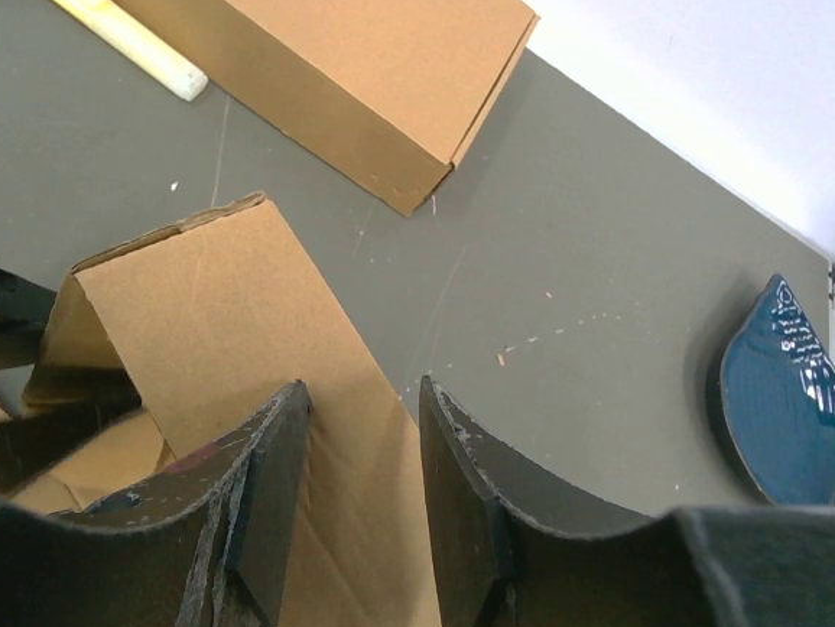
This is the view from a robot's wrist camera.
Give the lateral move that would center the gripper on the yellow marker. Give it in m. Round it.
Answer: 0.12 left
Estimate how far from the lens the box near [380, 65] is. Give it in m. Round it. Just the number.
Answer: 0.35
Estimate how much forward motion is left before the fingertips come level with the yellow marker. Give it in m. Round it. Just the number.
Answer: 0.26
